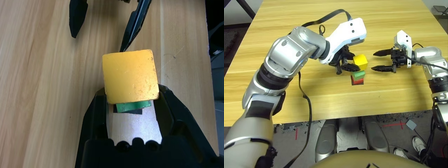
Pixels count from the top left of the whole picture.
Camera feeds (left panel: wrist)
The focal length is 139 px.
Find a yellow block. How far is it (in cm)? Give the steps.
Pixel: (130, 75)
Edge pixels: (104, 79), (156, 74)
Size in the image = √((156 - 104)² + (79 - 74)²) = 52 px
Physical size ≈ 4.3 cm
Depth = focal length · physical size / size in the image = 139 · 4.3 / 52 = 11.5 cm
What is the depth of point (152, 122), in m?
0.236
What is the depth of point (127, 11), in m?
0.277
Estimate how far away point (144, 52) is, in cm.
11.5
